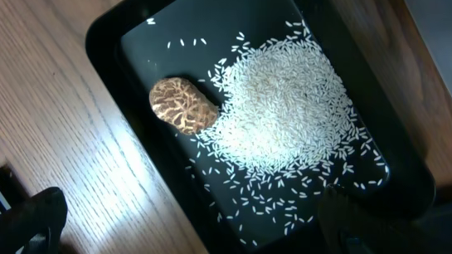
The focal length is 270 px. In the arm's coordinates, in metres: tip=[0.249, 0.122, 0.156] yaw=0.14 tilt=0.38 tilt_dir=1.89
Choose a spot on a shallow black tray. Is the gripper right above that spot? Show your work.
Shallow black tray: at (127, 50)
Spot straight below the gripper: (203, 128)
Offset right in the picture ≈ -0.075 m
Offset up in the picture ≈ 0.072 m
Picture right, in the arm's axes = (cos(yaw), sin(yaw)) = (cos(0.14), sin(0.14)) = (0.990, 0.140)
Picture up, in the arm's axes = (-sin(yaw), cos(yaw)) = (-0.140, 0.990)
Move = offset right · picture right + offset up · picture up = -0.075 · (0.990, 0.140) + 0.072 · (-0.140, 0.990) = (-0.084, 0.061) m
Target = tip + move = (0.249, 0.122) + (-0.084, 0.061) = (0.165, 0.183) m
Distance to move = √((-0.084)² + 0.061²) = 0.104 m
Lined up (within 0.02 m)? 0.104 ≥ 0.02, so no
